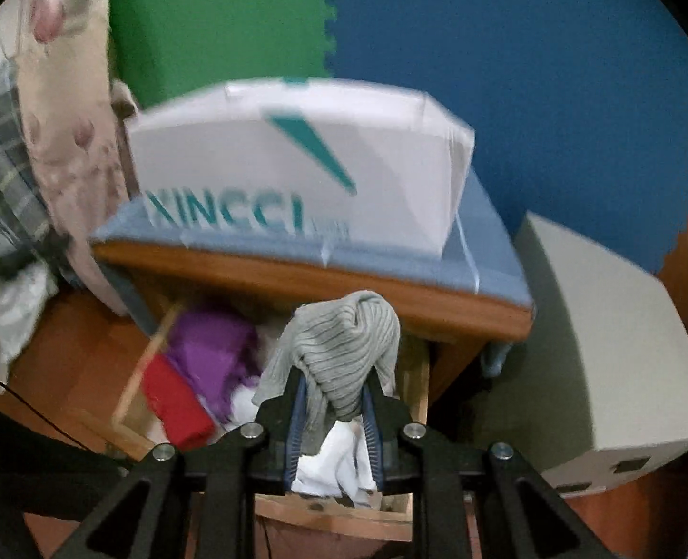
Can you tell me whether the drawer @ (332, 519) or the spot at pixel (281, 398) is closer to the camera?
the spot at pixel (281, 398)
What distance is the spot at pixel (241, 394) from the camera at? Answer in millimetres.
302mm
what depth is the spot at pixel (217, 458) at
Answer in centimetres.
6.0cm
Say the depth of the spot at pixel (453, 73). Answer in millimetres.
402mm
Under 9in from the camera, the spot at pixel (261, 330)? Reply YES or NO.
NO
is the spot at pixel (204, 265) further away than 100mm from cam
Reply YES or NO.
YES
